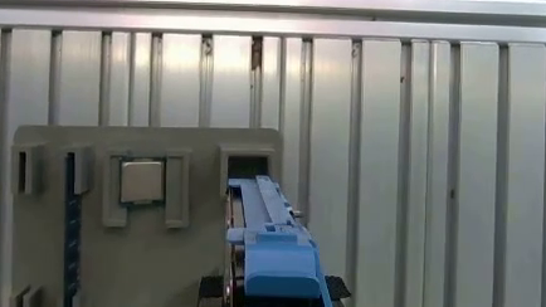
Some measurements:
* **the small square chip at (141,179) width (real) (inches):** 1.2
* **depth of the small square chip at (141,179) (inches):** 14.8
